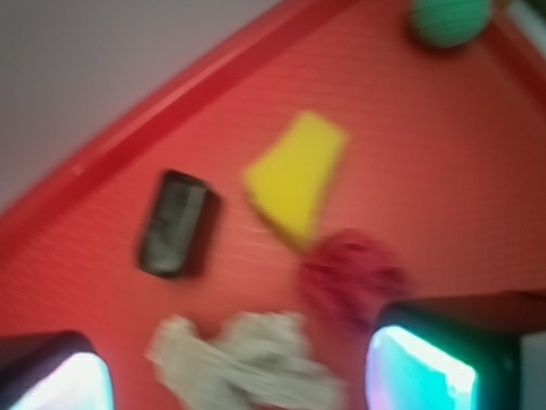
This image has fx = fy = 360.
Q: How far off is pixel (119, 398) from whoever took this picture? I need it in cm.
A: around 17.8 centimetres
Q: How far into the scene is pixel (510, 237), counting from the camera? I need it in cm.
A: around 19.4 centimetres
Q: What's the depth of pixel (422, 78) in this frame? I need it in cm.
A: around 21.2 centimetres
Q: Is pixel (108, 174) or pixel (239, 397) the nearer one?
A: pixel (239, 397)
